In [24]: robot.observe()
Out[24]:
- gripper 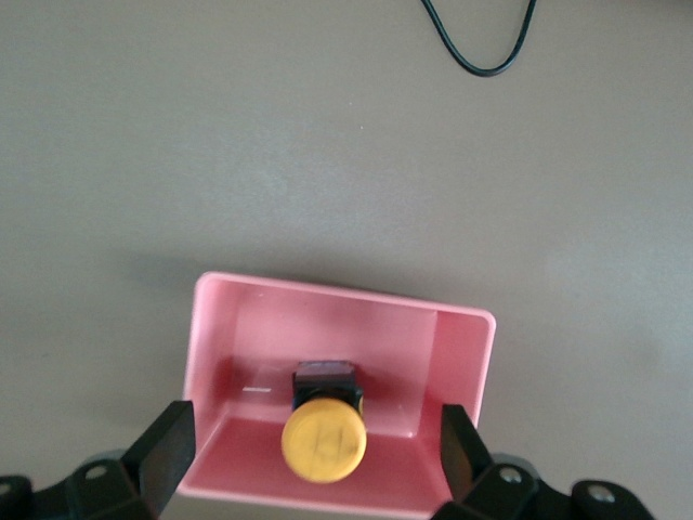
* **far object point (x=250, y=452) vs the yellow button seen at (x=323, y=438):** Point (x=250, y=452).
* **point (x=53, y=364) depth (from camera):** 25.9 cm.
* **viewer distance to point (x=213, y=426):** 24.6 cm.
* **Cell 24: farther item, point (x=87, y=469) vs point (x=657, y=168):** Point (x=657, y=168).
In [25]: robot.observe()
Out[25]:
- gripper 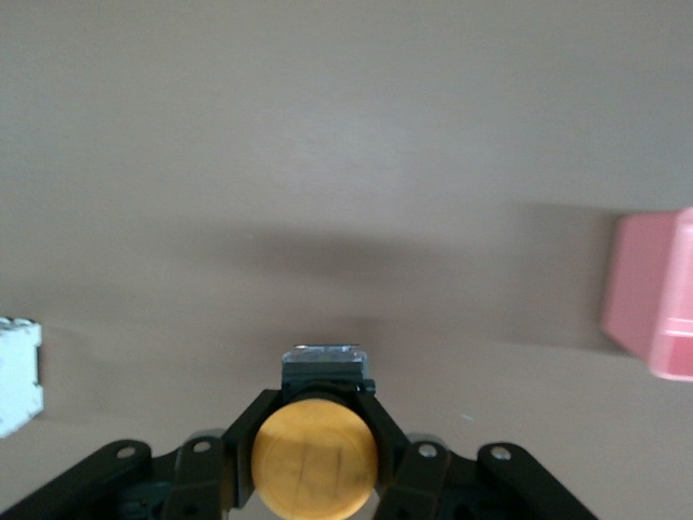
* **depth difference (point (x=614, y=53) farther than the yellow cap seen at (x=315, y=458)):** 17.9 cm.
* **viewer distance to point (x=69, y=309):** 32.8 cm.
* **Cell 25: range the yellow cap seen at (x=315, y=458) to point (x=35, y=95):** 33.9 cm.
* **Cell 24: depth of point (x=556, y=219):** 27.4 cm.
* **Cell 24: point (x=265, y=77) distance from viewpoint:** 25.6 cm.
